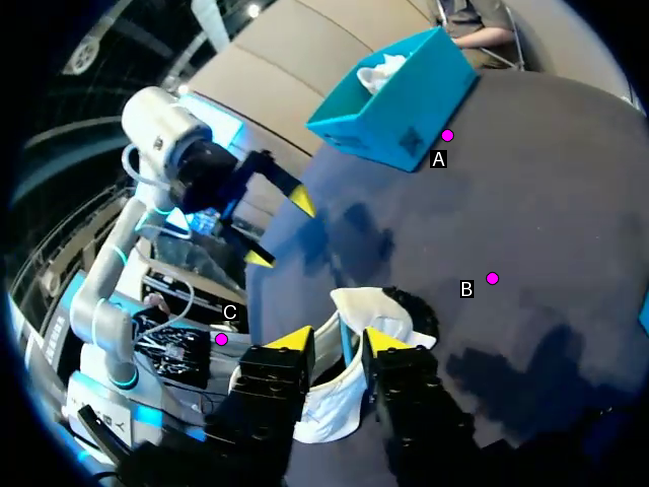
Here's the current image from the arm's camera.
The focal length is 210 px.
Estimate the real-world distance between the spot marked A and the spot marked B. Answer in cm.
Between the spot marked A and the spot marked B, the distance is 26.1 cm.

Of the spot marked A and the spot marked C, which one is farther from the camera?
Seen from the camera, of the spot marked C and the spot marked A the further one is the spot marked C.

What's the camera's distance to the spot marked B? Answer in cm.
The distance from the camera to the spot marked B is 18.6 cm.

